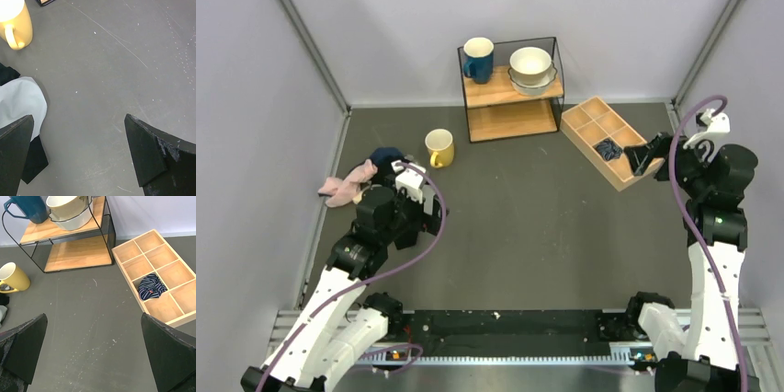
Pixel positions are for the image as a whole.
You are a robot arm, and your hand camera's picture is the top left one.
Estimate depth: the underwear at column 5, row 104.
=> 0.285 meters
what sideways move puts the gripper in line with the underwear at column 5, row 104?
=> Left: 0.130 meters
